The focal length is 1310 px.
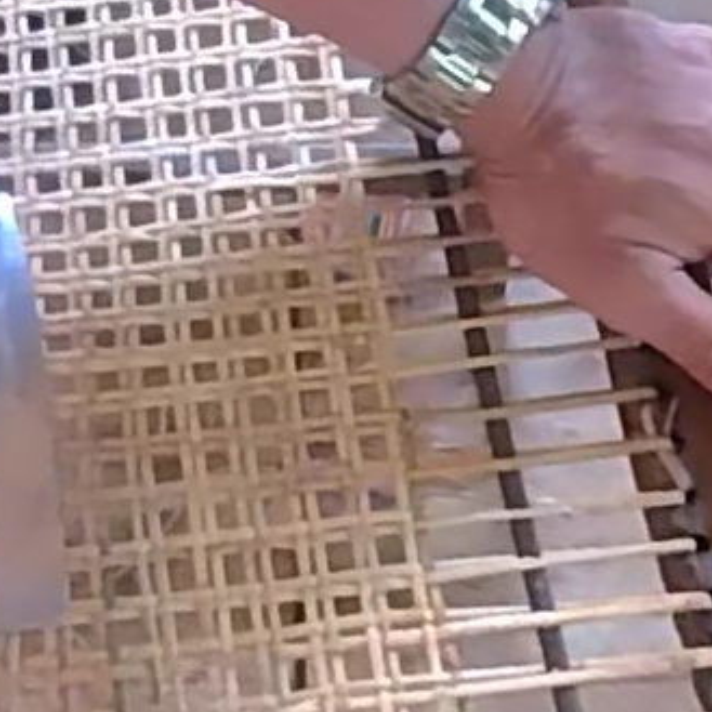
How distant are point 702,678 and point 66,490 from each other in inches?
7.58

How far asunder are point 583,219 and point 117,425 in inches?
6.05

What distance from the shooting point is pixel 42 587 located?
0.38 m

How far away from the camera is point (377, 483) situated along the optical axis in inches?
15.58

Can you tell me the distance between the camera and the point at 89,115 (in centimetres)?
43.9

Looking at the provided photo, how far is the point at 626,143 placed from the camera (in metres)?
0.39

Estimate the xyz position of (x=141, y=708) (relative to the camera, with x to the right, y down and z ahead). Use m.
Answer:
(-0.061, 0.100, 0.373)

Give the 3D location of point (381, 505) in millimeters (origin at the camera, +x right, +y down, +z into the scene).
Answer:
(7, 44, 393)

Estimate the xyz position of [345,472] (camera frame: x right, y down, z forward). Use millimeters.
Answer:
(-3, 35, 397)

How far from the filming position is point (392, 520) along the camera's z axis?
39.2cm

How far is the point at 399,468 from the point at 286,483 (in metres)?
0.03

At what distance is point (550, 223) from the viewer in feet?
1.30

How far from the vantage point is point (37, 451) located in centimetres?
39.9

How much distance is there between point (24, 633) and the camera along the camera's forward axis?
0.38m

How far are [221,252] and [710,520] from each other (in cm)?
17.1

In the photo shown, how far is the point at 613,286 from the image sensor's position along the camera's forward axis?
15.49 inches

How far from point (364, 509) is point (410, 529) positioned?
0.048 feet

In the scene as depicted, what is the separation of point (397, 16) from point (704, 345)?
0.13 m
